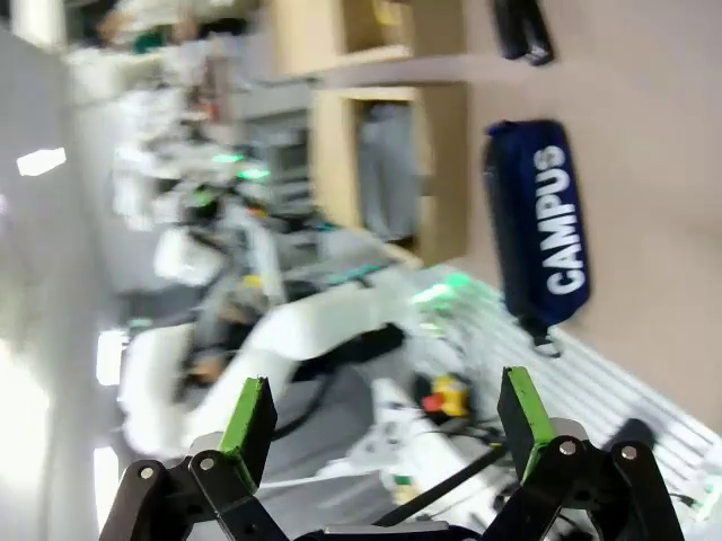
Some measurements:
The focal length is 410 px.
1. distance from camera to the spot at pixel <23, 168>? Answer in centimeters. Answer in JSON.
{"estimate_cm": 277}
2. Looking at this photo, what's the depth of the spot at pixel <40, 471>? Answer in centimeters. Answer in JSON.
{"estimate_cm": 176}
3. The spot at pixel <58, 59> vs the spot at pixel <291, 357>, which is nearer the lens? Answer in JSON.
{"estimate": "spot at pixel <291, 357>"}
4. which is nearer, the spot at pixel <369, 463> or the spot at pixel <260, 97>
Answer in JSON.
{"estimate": "spot at pixel <369, 463>"}
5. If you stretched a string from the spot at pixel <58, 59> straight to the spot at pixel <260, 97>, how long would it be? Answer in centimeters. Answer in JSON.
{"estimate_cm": 395}
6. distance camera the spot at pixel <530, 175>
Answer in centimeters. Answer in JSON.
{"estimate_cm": 37}
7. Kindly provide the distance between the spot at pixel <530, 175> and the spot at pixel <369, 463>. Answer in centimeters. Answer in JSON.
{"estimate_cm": 91}
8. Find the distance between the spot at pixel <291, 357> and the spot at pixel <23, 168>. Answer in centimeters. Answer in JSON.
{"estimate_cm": 379}
